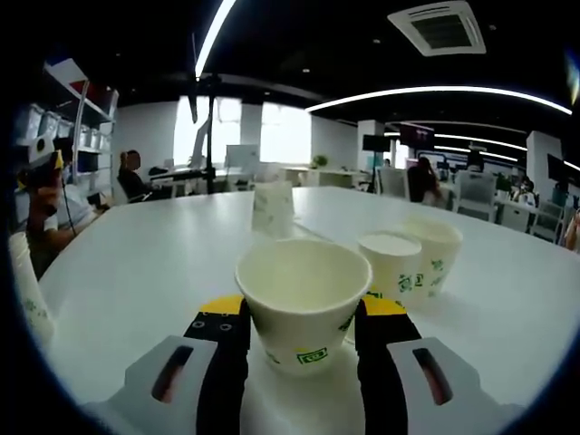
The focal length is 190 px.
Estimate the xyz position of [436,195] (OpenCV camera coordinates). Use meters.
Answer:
(1.802, -0.216, 2.046)

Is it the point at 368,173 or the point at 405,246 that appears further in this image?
the point at 368,173

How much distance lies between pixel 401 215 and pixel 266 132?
5201 millimetres

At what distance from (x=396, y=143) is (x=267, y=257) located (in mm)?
7163

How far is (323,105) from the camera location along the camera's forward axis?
4718mm

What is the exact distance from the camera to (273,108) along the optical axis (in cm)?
499.5

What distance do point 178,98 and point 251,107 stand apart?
6.775 feet

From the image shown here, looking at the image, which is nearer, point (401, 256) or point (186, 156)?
point (401, 256)

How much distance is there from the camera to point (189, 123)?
3.862 metres

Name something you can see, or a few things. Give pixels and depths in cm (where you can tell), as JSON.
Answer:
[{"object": "paper cups", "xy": [304, 313]}, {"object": "white desk", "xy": [145, 263], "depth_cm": 21.7}, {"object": "white green-printed paper cup", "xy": [303, 290], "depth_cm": 11.9}]

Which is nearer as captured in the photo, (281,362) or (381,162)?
(281,362)

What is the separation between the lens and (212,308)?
86mm

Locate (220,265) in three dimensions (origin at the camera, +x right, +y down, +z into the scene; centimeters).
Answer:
(-10.8, 7.5, 24.4)

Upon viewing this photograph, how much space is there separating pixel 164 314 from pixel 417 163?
8.993 feet

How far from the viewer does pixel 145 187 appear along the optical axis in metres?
1.801

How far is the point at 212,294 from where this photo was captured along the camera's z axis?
0.606ft

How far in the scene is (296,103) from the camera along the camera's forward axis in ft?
17.334

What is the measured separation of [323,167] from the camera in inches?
177.93
